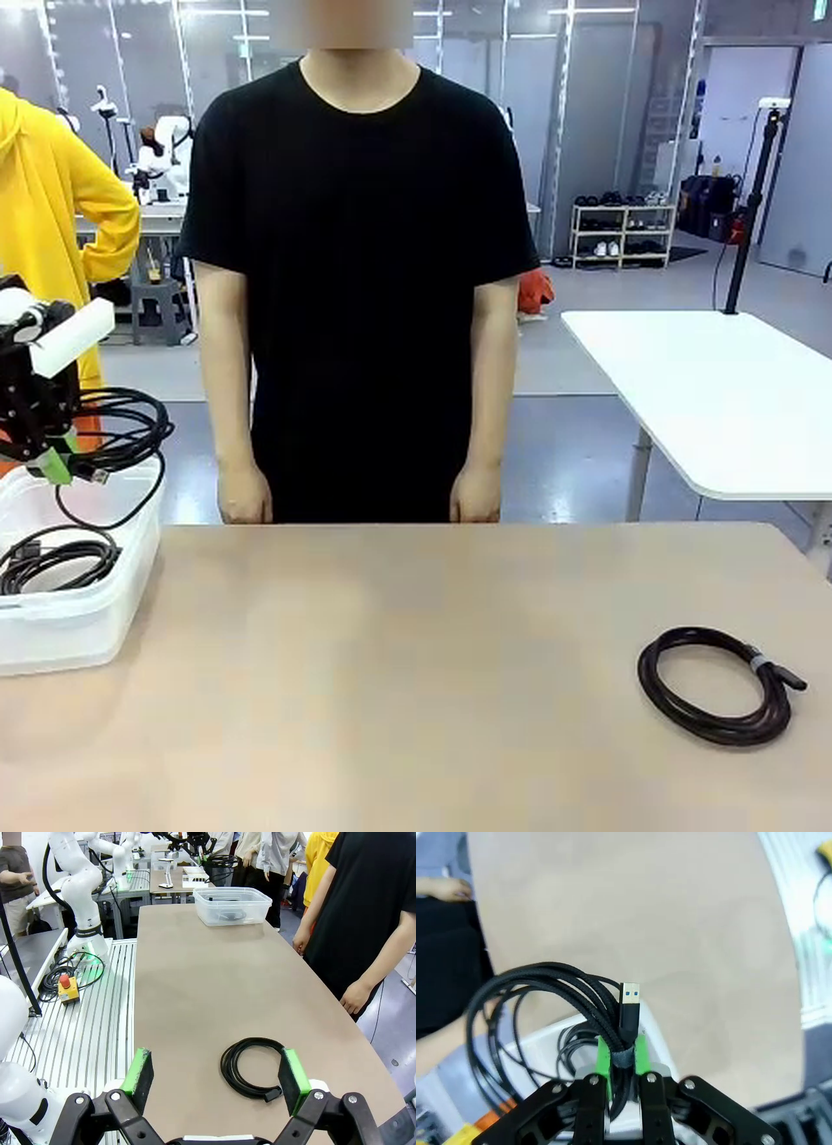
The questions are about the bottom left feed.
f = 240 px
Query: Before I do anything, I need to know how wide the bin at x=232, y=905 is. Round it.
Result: ~13 inches
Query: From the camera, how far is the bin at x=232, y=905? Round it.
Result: ~36 inches
